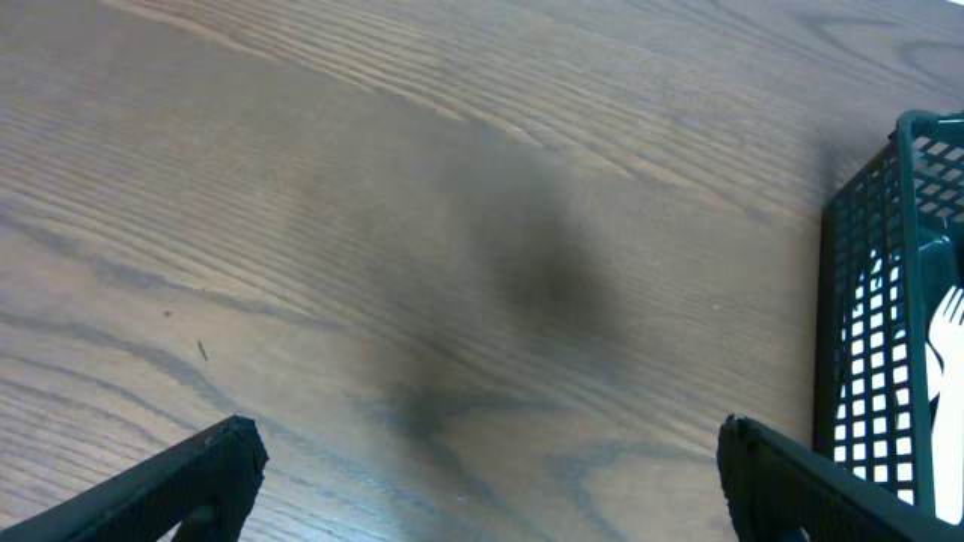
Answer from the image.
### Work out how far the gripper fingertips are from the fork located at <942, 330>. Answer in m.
0.396

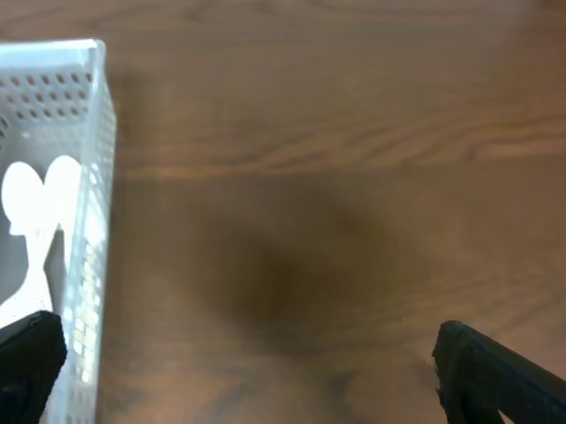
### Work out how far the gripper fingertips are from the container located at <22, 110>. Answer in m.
0.381

